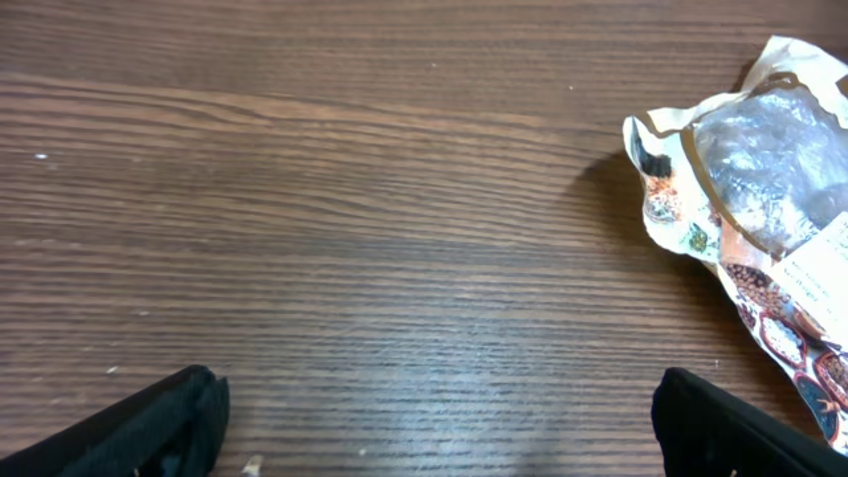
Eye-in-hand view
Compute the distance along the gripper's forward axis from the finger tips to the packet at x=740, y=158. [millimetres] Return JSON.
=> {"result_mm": 100}
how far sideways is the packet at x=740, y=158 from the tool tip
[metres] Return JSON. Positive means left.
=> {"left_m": -0.129}
